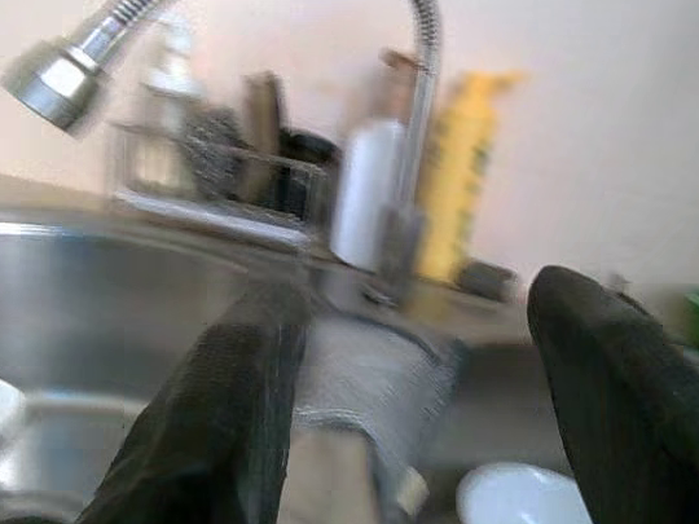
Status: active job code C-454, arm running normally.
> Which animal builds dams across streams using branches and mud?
The beaver.
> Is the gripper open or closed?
It is open.
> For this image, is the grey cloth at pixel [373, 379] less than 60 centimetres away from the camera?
Yes
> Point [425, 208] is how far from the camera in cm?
46.0
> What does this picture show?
A gripper reaches over a stainless steel sink with a grey cloth draped in the middle, a spring-style faucet, a wire rack of items, and white and yellow bottles along the wall.
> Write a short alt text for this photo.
Blurry view past two dark gripper fingers of a metal kitchen sink with bottles behind it.
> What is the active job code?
The active job code is C-454.
